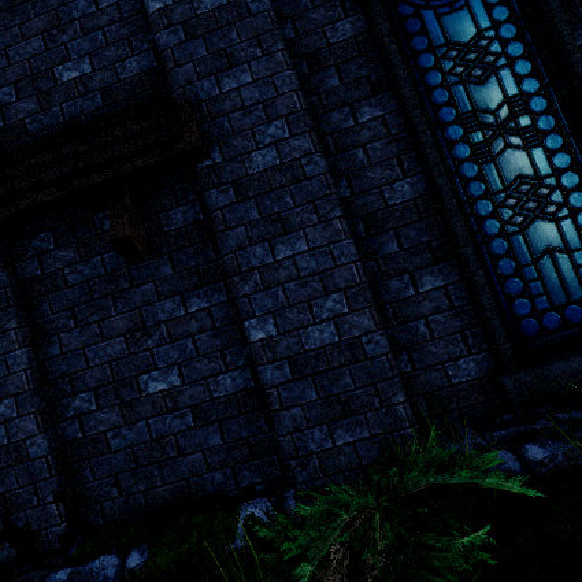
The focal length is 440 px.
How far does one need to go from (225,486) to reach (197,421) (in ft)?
1.88

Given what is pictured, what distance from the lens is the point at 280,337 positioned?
3.49 meters

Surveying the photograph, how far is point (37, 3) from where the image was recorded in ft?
12.6

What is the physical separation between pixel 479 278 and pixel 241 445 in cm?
232

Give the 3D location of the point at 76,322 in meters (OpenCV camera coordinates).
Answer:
(-1.93, 0.28, 3.76)

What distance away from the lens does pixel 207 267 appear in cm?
373

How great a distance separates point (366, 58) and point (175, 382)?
3.22m

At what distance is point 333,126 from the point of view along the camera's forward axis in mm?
3737

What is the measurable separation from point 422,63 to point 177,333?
3.10m

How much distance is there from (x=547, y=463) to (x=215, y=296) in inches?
104

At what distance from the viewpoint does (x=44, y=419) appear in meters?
3.61

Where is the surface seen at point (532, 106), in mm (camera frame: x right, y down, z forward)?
(1937, -1512, 3723)

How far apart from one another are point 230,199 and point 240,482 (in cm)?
234

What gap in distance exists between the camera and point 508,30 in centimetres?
374

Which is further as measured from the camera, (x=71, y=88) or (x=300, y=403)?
(x=71, y=88)

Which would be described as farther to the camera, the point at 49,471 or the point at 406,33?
the point at 406,33

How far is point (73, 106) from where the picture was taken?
3.80 m

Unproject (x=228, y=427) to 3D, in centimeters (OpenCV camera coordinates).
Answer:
(-54, 114, 370)

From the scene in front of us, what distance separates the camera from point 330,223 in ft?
11.5

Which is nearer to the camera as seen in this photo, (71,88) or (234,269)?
(234,269)

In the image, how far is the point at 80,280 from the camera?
3.76m
